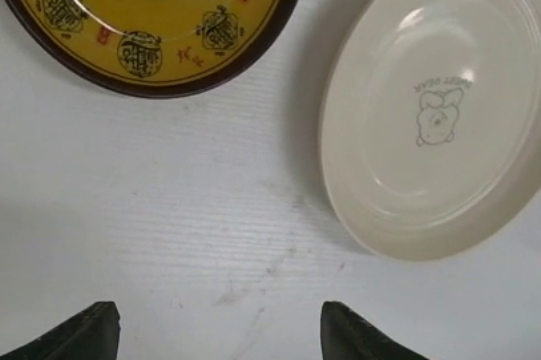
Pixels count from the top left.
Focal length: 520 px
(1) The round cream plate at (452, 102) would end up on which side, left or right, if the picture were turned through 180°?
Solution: left
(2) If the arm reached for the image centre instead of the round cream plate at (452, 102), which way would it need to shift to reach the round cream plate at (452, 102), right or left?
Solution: right
